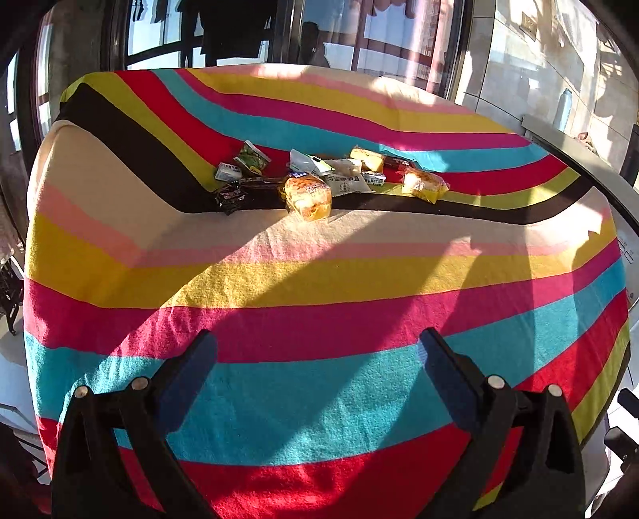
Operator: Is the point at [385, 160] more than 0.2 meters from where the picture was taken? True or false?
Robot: True
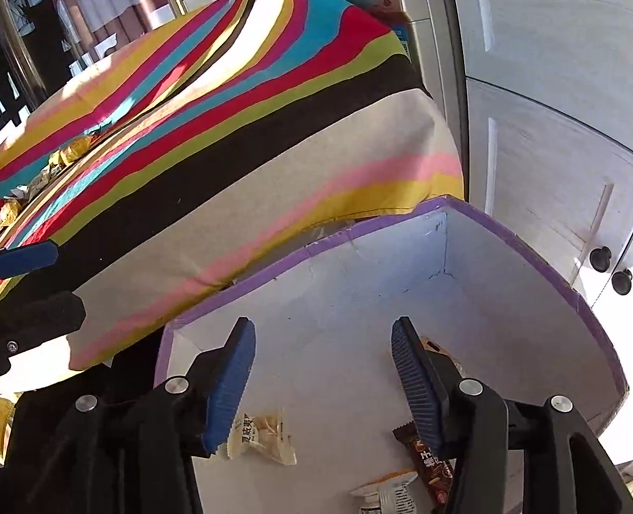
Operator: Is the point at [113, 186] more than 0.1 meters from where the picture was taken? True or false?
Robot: True
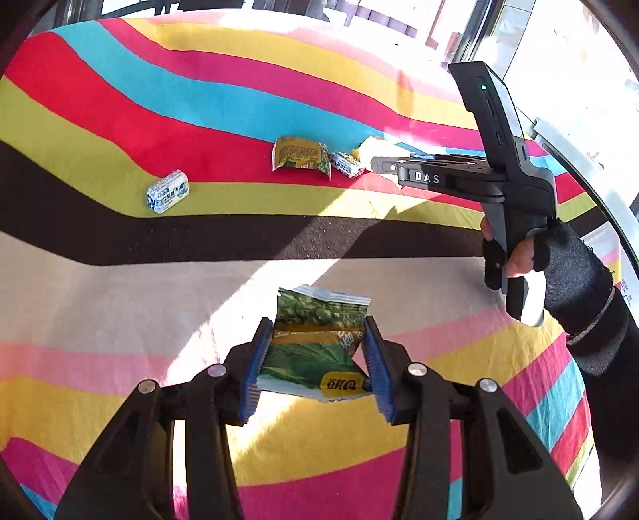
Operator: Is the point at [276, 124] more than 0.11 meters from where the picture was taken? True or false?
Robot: True
